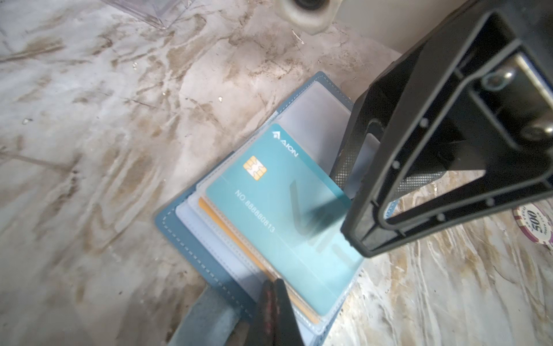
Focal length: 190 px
How far away from the viewer does point 378,308 sit? Answer in a sentence. The estimated depth of point 378,308 from the camera is 116 mm.
From this vantage point, how far off is point 63,191? Answer in a sentence. The z-distance from the camera to point 63,191 is 97 mm.
Point 201,198 and point 301,127: which is further from the camera? Answer in a sentence. Of the pair point 201,198 and point 301,127, the one farther out is point 301,127.
Camera distance of point 275,141? Answer in a sentence. The depth of point 275,141 is 111 mm.
